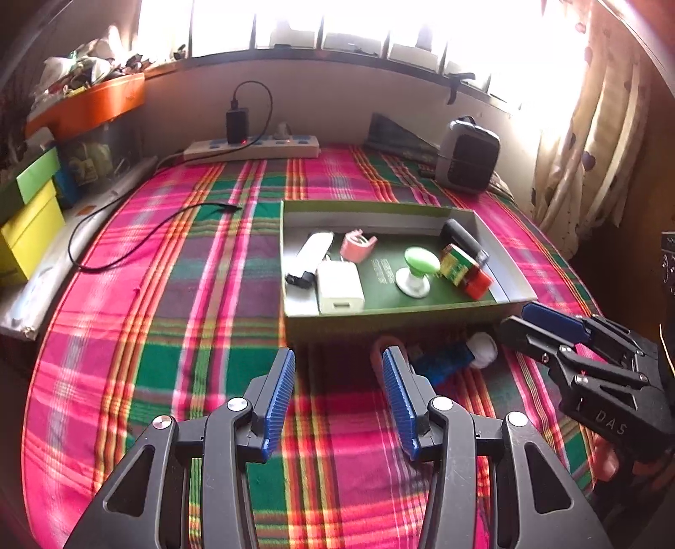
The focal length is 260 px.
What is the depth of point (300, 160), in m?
0.420
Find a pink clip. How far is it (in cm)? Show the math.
Position in the image: (357, 246)
Opposite edges: (343, 240), (370, 253)
Size in pixels = √((370 - 343)² + (253 - 240)²) = 30 px
Physical size ≈ 2.8 cm
Depth = focal length × physical size / size in pixels = 260 × 2.8 / 30 = 24.3 cm
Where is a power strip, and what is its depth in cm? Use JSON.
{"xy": [253, 148], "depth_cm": 39.9}
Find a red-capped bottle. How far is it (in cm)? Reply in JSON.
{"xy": [466, 270], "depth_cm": 22.4}
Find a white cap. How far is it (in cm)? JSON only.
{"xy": [483, 349], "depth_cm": 18.0}
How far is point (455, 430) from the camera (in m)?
0.061
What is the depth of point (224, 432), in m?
0.061
